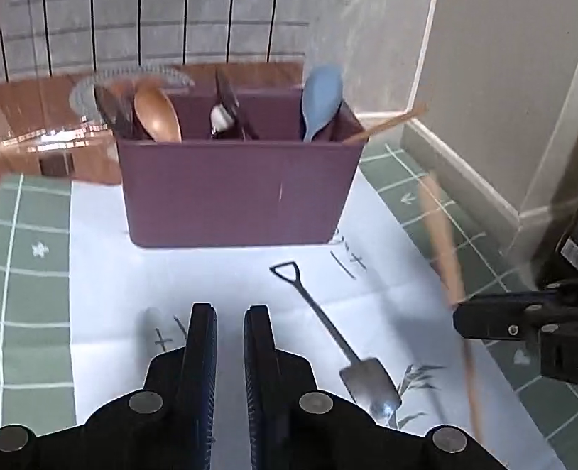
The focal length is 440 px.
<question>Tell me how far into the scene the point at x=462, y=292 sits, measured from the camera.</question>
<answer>~0.358 meters</answer>
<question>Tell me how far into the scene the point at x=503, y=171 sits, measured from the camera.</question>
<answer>~0.384 meters</answer>
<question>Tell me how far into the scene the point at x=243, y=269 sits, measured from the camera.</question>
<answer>~0.351 meters</answer>
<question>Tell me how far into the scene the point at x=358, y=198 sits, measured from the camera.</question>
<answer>~0.437 meters</answer>
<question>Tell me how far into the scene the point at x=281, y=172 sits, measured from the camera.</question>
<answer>~0.323 meters</answer>
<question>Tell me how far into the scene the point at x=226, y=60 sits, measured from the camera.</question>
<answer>~0.378 meters</answer>
